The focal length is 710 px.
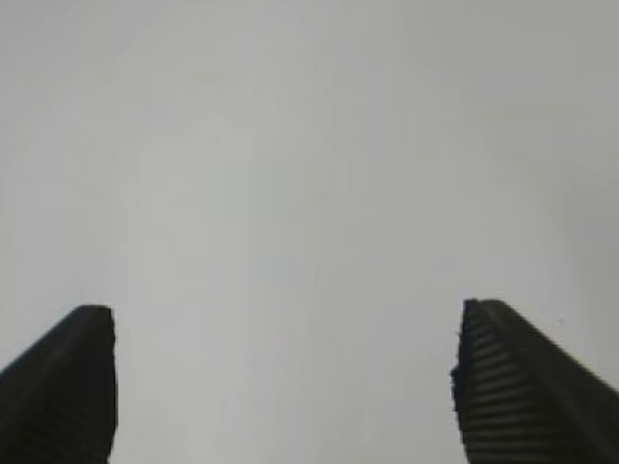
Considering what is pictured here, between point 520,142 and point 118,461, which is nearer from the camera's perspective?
point 118,461

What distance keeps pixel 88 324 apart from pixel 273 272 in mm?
297

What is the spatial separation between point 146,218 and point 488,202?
0.675ft

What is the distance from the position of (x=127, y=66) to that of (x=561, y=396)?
0.455 m

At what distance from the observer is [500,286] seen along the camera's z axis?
1.327 feet

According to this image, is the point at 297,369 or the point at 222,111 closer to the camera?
the point at 297,369

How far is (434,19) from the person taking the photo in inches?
21.17

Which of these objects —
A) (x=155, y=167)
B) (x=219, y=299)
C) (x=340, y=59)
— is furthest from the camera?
(x=340, y=59)

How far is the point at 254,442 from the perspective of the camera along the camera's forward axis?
0.349m

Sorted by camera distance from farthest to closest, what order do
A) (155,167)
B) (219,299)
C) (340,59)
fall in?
(340,59) > (155,167) > (219,299)

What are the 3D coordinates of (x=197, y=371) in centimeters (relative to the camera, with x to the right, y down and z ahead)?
(-5.7, 7.1, 36.9)

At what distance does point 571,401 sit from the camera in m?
0.087

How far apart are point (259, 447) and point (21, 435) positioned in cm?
27.7

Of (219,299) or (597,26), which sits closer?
(219,299)

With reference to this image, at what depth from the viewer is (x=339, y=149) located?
1.505ft

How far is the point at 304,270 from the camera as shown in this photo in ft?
1.330

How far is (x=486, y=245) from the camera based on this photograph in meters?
0.420

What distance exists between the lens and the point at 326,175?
44.6 cm

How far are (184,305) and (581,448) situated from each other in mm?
326

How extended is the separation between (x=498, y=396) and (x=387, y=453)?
0.261 metres

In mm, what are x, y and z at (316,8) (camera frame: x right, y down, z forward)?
(5, -171, 540)

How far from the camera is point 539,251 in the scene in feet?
1.373

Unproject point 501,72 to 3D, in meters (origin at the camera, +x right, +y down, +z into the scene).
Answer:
(0.135, -0.113, 0.506)
